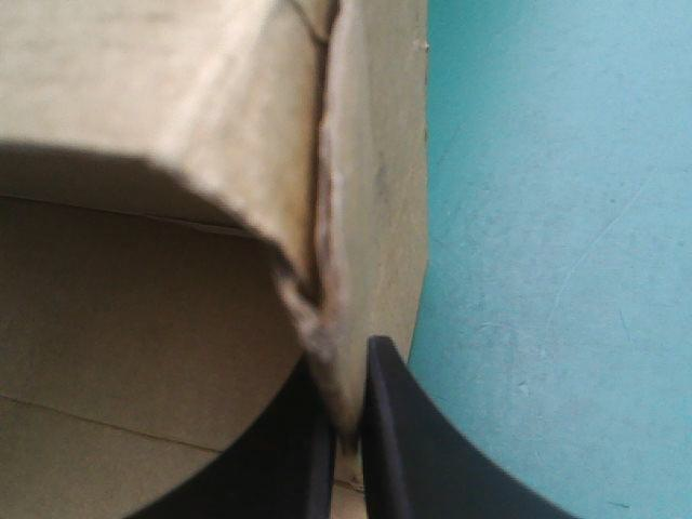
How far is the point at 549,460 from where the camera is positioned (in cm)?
19.4

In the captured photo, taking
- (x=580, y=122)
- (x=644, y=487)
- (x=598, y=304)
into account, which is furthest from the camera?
(x=580, y=122)

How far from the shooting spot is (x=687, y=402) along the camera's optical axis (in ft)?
0.64

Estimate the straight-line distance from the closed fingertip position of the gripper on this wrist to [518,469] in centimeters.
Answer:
10.9

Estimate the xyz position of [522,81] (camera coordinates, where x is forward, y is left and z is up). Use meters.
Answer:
(0.272, -0.090, 0.077)

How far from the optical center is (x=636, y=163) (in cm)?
24.0

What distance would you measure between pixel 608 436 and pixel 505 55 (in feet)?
0.62

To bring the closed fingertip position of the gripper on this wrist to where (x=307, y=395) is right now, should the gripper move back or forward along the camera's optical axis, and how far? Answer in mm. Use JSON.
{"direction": "back", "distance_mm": 31}

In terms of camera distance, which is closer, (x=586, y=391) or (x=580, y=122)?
(x=586, y=391)

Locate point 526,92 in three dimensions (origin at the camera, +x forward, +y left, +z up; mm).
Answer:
(269, -91, 71)

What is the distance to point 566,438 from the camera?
196 millimetres

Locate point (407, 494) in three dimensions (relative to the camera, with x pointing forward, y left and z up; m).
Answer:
(0.064, -0.007, -0.031)

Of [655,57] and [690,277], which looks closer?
[690,277]

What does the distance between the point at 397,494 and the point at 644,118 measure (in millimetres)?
243

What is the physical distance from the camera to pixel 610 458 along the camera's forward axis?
0.19 m

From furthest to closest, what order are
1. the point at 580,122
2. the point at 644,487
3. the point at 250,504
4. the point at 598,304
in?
1. the point at 580,122
2. the point at 598,304
3. the point at 644,487
4. the point at 250,504

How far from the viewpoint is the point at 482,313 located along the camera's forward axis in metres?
0.22

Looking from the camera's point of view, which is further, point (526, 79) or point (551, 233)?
point (526, 79)

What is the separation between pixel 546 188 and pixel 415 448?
7.59 inches

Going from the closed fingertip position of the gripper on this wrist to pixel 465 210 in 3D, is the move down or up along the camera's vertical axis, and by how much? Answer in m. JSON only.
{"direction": "up", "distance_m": 0.043}

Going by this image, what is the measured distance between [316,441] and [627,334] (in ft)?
0.57

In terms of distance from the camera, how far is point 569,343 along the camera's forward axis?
21.1 centimetres

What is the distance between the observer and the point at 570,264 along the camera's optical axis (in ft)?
0.74

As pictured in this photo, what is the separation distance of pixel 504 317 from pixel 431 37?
16.7 cm

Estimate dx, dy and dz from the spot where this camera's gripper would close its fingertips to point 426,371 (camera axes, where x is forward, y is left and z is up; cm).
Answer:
(9.5, -3.2, -2.4)

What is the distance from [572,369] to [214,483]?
0.18m

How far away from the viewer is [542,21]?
0.29 meters
